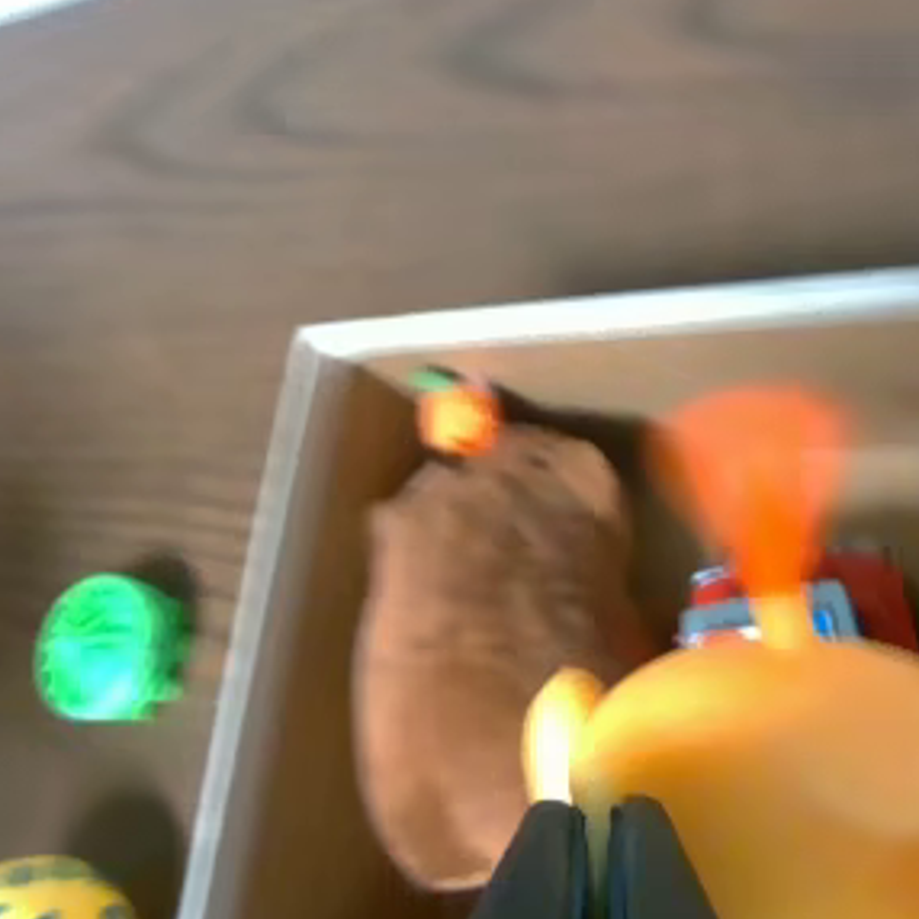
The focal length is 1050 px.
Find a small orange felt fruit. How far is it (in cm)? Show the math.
Position in the image: (454, 400)
Opposite edges: (419, 412), (499, 412)
Size in the image = 499 − 419 = 80 px
True size ≈ 2.1 cm
Distance = focal length × true size / size in the image = 1050 × 2.1 / 80 = 27.6 cm
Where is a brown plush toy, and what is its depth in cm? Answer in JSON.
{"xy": [499, 602], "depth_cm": 23.1}
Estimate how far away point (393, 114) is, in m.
0.414
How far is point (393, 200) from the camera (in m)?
0.402
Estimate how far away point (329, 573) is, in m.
0.253
